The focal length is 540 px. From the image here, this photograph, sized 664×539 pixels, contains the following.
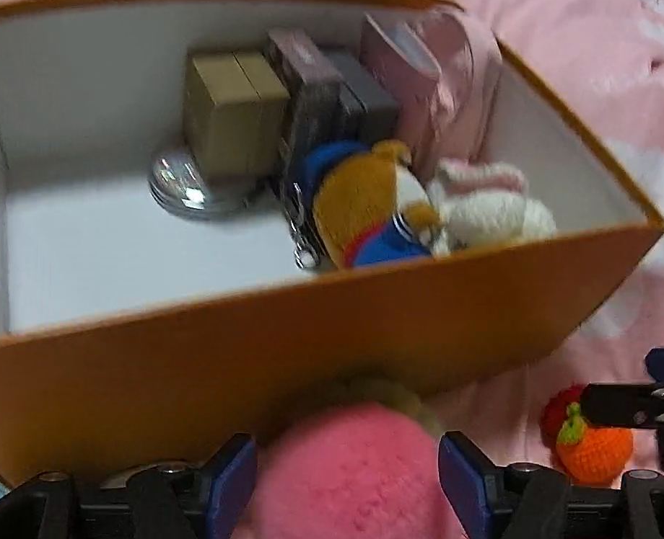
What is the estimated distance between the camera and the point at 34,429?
0.485 feet

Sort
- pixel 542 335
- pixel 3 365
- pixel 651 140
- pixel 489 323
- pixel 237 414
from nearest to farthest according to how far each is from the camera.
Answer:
pixel 3 365
pixel 237 414
pixel 489 323
pixel 542 335
pixel 651 140

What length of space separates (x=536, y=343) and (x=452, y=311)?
9.8 centimetres

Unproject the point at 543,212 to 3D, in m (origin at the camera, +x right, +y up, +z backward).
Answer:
(0.109, 0.031, -0.265)

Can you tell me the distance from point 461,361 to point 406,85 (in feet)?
0.502

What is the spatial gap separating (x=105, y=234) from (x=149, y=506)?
0.230 metres

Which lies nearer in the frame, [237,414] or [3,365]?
[3,365]

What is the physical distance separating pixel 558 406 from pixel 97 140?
314 millimetres

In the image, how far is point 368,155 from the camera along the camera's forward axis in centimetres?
27.2

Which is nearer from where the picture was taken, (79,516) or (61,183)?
(79,516)

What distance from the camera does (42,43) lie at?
248 millimetres

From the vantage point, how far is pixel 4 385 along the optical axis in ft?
0.409

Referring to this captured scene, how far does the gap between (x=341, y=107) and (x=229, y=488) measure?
22.4cm

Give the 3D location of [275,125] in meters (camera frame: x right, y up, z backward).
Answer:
(-0.032, 0.080, -0.291)

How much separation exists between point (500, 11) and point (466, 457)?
1.247 ft

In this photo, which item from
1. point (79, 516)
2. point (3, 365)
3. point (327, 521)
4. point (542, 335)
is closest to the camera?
point (79, 516)

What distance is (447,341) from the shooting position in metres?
0.216

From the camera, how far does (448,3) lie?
0.327 meters

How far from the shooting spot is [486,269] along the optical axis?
179 millimetres

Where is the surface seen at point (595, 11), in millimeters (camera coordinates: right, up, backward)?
(230, 237, -401)

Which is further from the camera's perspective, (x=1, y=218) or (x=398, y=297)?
(x=1, y=218)

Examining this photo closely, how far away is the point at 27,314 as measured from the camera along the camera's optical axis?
0.239 m

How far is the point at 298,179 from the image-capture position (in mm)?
304
